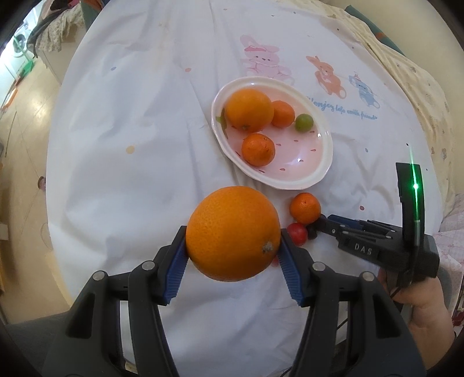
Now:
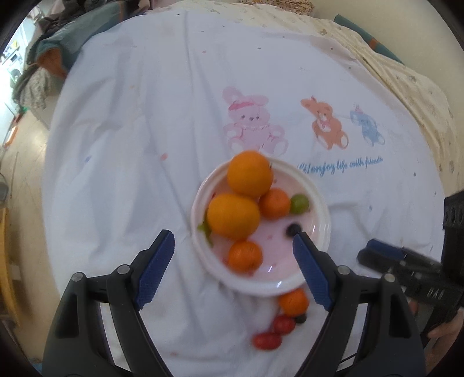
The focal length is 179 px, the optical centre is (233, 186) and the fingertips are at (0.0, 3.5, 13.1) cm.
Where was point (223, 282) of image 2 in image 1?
[237, 165]
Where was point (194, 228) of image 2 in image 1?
[213, 117]
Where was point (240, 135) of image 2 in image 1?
[254, 67]
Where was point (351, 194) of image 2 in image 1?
[349, 132]
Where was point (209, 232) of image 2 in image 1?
[225, 126]
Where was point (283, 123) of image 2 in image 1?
[291, 67]
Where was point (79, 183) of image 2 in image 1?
[101, 84]
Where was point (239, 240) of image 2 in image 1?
[254, 132]
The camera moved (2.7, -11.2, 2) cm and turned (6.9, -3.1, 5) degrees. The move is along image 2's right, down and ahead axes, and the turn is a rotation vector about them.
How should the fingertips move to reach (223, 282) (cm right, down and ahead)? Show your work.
Match in image 1: (237, 165)
Lens distortion: too large to triangulate
Depth ≈ 18.4 cm
Right of the camera ≈ -1.1 cm
Down from the camera ≈ 11.0 cm
Offset = (right, down, depth) − fingertips = (-1.1, 11.0, 18.4) − (0.0, 3.5, 13.1) = (-1.1, 7.5, 5.3) cm
Between the fingers? no
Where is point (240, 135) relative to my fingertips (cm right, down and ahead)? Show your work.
Match in image 1: (254, 67)
Lens distortion: too large to triangulate
Depth ≈ 29.4 cm
Right of the camera ≈ 1.3 cm
Down from the camera ≈ -8.6 cm
Offset = (right, down, depth) − fingertips = (1.3, -8.6, 29.4) − (0.0, 3.5, 13.1) = (1.3, -12.1, 16.3) cm
Between the fingers? no
